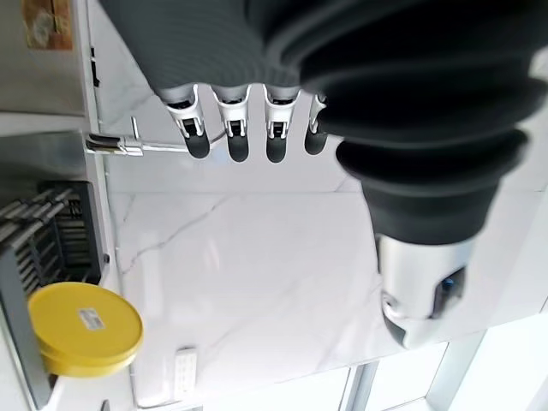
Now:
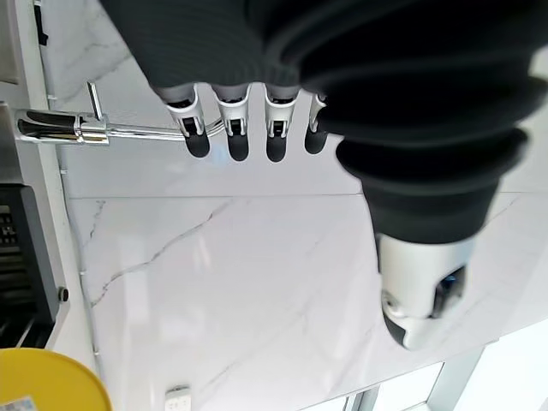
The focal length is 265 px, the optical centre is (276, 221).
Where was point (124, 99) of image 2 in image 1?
[150, 122]
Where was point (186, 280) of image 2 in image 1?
[193, 258]
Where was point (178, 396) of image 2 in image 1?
[186, 354]
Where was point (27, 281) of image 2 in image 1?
[86, 246]
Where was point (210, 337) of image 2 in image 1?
[212, 307]
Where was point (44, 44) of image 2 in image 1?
[97, 86]
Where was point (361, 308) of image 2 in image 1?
[342, 292]
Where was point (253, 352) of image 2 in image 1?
[248, 323]
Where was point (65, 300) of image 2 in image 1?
[108, 263]
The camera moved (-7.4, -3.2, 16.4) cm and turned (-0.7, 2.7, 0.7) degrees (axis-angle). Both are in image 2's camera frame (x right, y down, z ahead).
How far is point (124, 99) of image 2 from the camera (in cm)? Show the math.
In image 1: (150, 122)
Lens distortion: small
With the camera's turn undone = (150, 122) rotated by (0.7, -2.7, -0.7) degrees = (132, 118)
Disparity in y = 118 - 99 = 19 px
Pixels from centre = 118 - 221 = -103 px
Depth = (focal length * move down - pixels from centre * move ahead) / disparity = (265 * (-3.2) - (-103) * 16.4) / 19 = (-848 - (-1689.2)) / 19 = 841.2 / 19 = 44.3 cm
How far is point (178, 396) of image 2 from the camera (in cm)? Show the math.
In image 1: (186, 354)
Lens distortion: small
With the camera's turn undone = (186, 354) rotated by (0.7, -2.7, -0.7) degrees = (174, 353)
Disparity in y = 353 - 396 = -43 px
Pixels from centre = 353 - 221 = 132 px
Depth = (focal length * move down - pixels from centre * move ahead) / disparity = (265 * (-3.2) - 132 * 16.4) / (-43) = (-848 - 2164.8) / (-43) = -3012.8 / (-43) = 70.1 cm
